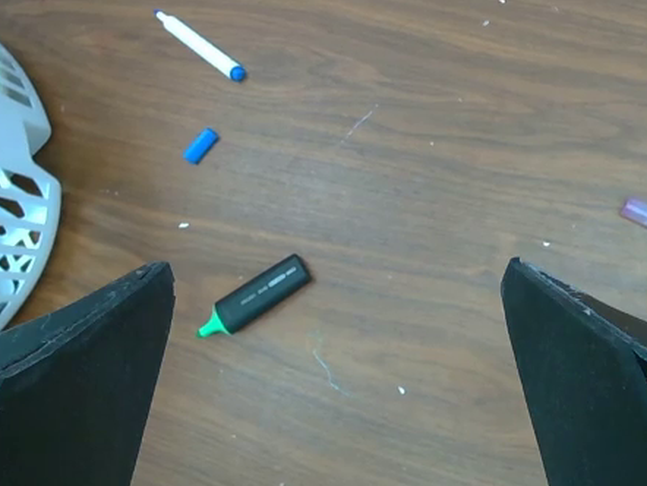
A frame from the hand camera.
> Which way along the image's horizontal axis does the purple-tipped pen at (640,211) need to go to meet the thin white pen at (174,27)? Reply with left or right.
left
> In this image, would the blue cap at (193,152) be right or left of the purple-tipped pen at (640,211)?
left
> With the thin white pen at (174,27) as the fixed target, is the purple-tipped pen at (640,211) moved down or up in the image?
up
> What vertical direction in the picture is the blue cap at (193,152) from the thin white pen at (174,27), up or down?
down
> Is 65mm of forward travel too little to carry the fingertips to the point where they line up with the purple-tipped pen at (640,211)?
Yes.
